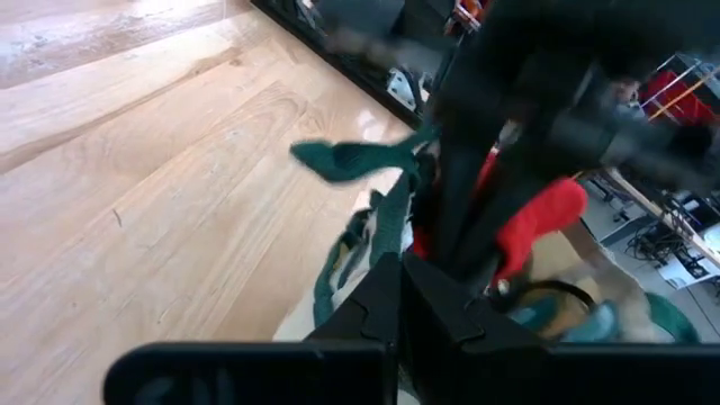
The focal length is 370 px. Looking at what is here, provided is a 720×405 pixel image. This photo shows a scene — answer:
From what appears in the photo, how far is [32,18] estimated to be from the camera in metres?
0.266

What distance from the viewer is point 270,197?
294 mm

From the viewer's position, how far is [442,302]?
73mm

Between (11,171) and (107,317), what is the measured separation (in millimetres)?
98

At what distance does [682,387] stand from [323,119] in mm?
404

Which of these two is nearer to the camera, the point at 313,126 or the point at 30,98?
the point at 30,98

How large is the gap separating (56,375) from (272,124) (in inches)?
9.99

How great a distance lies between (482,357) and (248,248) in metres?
0.224

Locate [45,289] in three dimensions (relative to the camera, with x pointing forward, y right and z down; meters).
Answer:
(0.173, -0.151, 0.040)

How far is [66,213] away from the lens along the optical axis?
19.9cm

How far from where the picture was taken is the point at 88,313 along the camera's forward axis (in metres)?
0.176

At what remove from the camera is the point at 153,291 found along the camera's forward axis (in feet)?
0.654

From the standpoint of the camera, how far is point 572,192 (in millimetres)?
163

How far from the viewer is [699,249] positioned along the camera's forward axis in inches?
90.16

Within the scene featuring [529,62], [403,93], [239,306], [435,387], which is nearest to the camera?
[435,387]

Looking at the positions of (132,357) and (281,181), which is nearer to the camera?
(132,357)

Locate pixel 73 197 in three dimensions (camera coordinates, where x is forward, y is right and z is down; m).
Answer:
(0.206, -0.164, -0.004)
